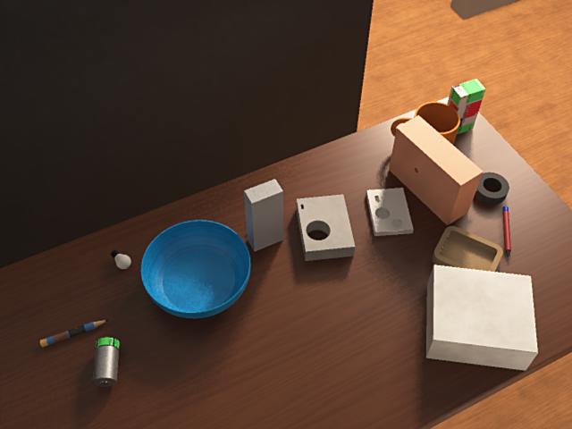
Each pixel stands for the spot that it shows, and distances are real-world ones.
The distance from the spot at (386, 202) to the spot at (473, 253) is 16.4 cm.
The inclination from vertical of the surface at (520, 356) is 0°.
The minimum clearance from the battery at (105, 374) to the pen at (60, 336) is 3.2 cm.
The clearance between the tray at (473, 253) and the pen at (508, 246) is 1.1 cm.
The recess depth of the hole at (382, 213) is 0.9 cm.
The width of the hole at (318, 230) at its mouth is 4.0 cm.
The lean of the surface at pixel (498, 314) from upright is 90°.
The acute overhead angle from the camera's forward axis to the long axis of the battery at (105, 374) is 5°.
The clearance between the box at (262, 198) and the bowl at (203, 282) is 2.0 cm.
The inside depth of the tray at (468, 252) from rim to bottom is 1.2 cm.
